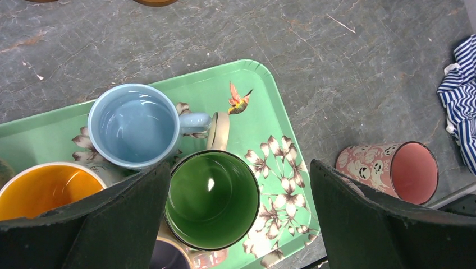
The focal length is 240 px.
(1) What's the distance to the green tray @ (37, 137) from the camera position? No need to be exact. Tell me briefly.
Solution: 30 centimeters from the camera.
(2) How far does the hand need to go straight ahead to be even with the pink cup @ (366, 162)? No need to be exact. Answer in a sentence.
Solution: The pink cup @ (366, 162) is 11 centimeters ahead.
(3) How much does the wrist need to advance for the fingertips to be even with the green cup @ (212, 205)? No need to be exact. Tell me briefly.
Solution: About 5 centimeters, forward only.
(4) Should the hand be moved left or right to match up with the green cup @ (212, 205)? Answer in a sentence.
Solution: I'd say left.
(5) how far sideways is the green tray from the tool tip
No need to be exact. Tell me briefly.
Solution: From here, 25 centimeters to the left.
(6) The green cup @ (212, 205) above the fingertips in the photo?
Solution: No.
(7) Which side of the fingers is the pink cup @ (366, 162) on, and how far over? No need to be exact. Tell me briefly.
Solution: 19 centimeters to the right, roughly.
